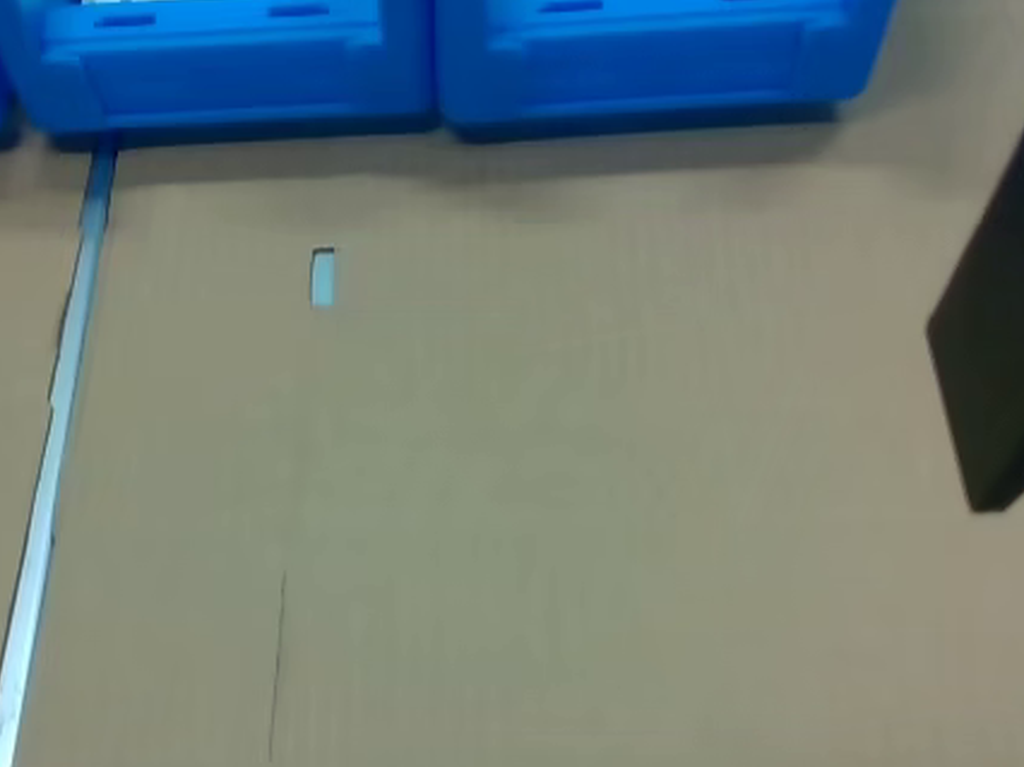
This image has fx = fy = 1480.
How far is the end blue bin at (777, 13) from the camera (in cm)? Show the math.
True size ≈ 14.6 cm
Opposite edges: (438, 25), (885, 25)
Size in the image = 885 - 438 = 447 px
Distance from the camera = focal length * true size / size in the image = 1480 * 14.6 / 447 = 48.3 cm
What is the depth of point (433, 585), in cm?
44.2
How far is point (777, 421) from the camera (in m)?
0.466
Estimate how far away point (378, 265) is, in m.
0.518
